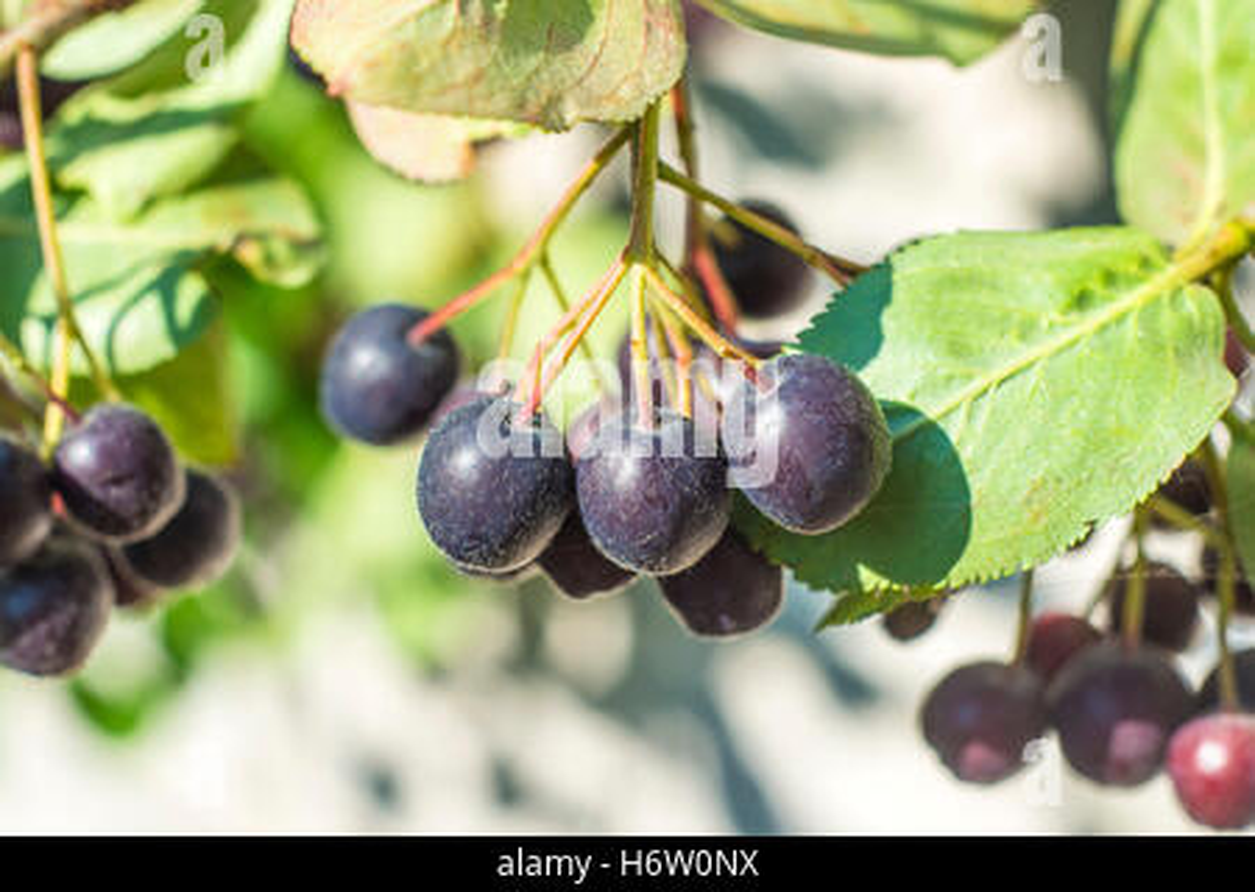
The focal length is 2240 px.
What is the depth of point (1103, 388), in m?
0.14
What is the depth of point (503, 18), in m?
0.13
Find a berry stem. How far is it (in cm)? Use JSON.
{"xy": [51, 249], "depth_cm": 16.2}
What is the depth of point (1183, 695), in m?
0.17
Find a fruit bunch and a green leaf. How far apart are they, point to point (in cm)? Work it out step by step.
Fruit bunch: pixel (634, 441), depth ≈ 13.4 cm
Green leaf: pixel (1013, 402), depth ≈ 14.1 cm
Difference across the image ≈ 2.4 cm
Depth difference = 14.1 - 13.4 = 0.7 cm
Distance = sqrt(difference across the image^2 + depth difference^2) = sqrt(2.4^2 + 0.7^2) = 2.5 cm
